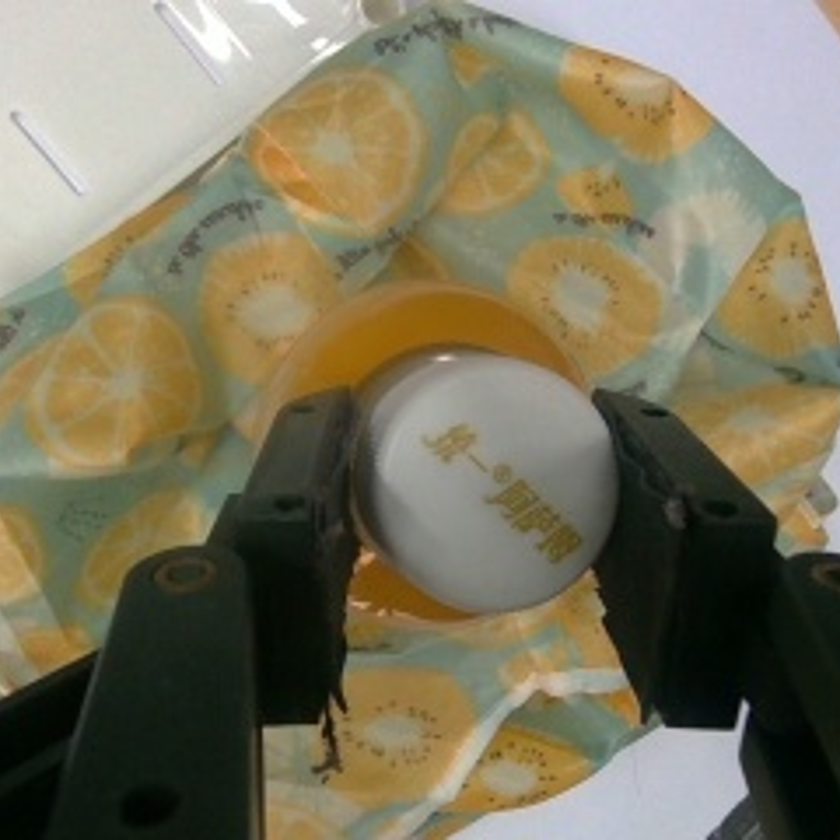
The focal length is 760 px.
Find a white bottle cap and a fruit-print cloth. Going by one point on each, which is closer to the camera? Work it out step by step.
White bottle cap: pixel (484, 467), depth: about 9.2 cm
Fruit-print cloth: pixel (481, 155), depth: about 24.7 cm
Comparison: 9.2 < 24.7
Closer: white bottle cap
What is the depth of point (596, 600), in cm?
22.0
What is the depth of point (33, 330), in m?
0.21
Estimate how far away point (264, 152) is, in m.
0.22
